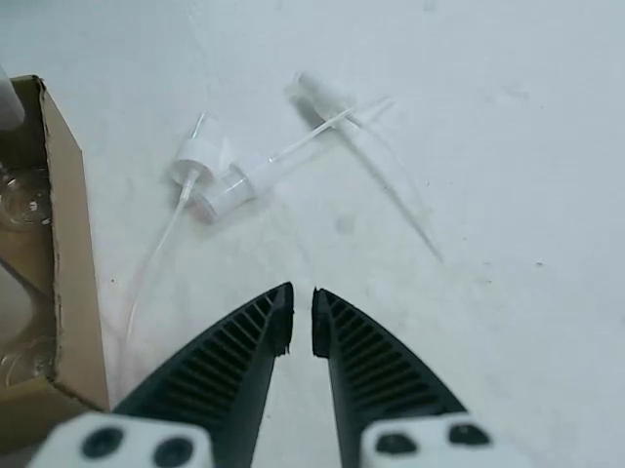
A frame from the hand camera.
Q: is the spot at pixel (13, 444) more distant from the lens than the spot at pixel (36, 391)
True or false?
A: true
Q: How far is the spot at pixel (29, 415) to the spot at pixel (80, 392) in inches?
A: about 0.7 inches
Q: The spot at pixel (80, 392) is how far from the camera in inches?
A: about 6.2 inches
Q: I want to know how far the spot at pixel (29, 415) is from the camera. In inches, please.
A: about 6.0 inches
